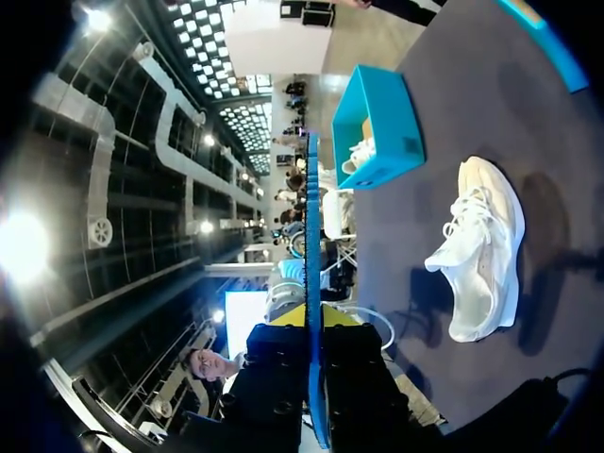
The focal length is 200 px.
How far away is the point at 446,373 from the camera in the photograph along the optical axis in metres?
0.303

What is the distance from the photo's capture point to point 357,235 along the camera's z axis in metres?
0.979

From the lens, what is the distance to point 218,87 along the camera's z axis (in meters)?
5.035

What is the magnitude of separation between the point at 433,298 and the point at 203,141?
7928 mm

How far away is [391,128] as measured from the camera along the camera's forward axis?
397mm

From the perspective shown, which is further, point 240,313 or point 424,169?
point 240,313

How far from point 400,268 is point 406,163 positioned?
320 millimetres

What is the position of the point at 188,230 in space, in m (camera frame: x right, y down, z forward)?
(-4.157, -0.043, 5.562)

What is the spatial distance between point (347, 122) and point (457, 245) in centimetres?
70.2

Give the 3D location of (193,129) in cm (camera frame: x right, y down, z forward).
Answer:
(-424.4, -358.1, 533.0)

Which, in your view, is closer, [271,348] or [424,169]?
[271,348]

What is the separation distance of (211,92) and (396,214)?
796.5cm

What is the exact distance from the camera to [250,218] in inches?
287.55

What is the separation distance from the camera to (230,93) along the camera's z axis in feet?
18.102

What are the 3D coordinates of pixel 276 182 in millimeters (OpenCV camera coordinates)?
(-1391, -1800, 6990)

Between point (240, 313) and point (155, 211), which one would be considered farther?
point (155, 211)

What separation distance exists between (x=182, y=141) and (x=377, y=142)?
685.0 centimetres

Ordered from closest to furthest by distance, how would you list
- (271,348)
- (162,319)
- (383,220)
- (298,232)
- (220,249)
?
(271,348)
(383,220)
(298,232)
(162,319)
(220,249)

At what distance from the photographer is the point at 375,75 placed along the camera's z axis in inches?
15.61

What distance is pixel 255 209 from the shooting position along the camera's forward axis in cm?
733.2

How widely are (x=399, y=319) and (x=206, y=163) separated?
777.6 cm

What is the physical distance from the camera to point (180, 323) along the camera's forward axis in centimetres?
451.0

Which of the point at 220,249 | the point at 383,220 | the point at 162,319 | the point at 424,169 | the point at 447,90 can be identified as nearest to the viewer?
the point at 447,90
